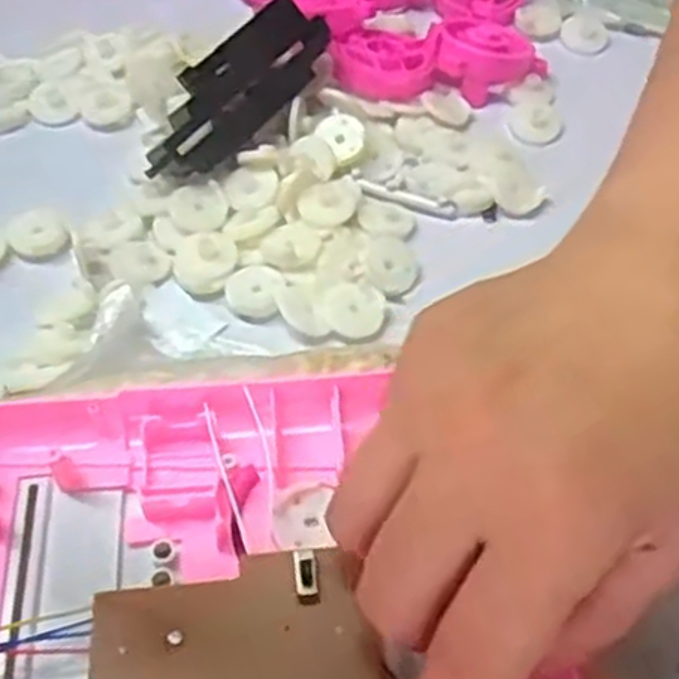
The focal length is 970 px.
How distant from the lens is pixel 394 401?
0.238 m

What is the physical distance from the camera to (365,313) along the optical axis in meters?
0.362

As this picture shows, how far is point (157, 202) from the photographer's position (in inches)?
15.46

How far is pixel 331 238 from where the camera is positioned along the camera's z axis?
383mm

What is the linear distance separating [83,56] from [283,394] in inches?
9.33

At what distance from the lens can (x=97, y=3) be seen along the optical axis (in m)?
0.488

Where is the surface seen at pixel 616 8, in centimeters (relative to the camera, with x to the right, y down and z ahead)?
(14.4, -17.2, 48.6)

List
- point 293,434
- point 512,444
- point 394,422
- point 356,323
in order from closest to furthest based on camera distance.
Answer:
point 512,444, point 394,422, point 293,434, point 356,323

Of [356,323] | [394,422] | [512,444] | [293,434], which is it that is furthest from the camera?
[356,323]

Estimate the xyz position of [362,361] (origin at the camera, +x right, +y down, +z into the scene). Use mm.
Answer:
(8, 6, 304)

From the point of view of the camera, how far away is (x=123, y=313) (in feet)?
1.133

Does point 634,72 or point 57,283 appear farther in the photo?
point 634,72

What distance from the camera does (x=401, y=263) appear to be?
37.8cm

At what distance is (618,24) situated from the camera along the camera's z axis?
18.95 inches

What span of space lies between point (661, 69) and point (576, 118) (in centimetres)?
15.3

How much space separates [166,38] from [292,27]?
8.0 cm

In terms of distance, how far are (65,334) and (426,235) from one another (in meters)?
0.146

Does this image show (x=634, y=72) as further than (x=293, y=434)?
Yes

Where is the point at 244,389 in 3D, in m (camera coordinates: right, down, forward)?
(-0.028, 0.015, 0.294)

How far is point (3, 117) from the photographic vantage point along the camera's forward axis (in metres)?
0.436

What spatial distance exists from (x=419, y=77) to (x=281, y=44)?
6.7 cm

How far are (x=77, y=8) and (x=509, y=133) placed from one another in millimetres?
228

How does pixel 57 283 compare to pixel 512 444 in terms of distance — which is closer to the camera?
pixel 512 444
